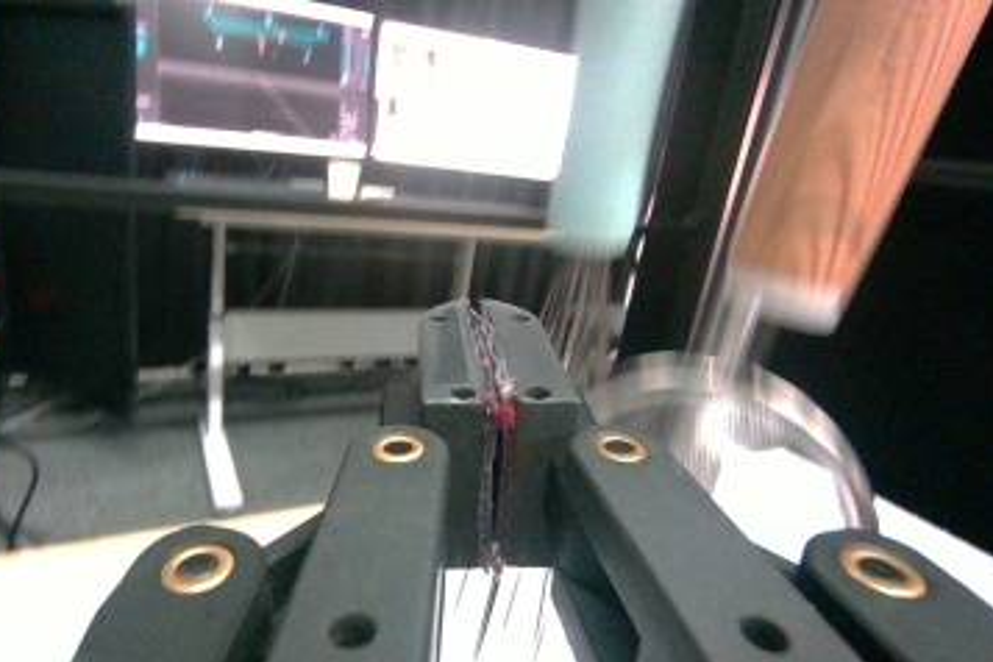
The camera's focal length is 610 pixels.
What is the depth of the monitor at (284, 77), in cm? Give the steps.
True span ≈ 54.7 cm
Edges: (137, 70), (367, 81)
Span in pixels = √((367 − 137)² + (81 − 70)²) = 230 px
Depth = focal length × true span / span in pixels = 610 × 54.7 / 230 = 145.1 cm
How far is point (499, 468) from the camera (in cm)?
8.2
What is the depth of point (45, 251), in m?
1.62
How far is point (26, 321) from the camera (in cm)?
174.3
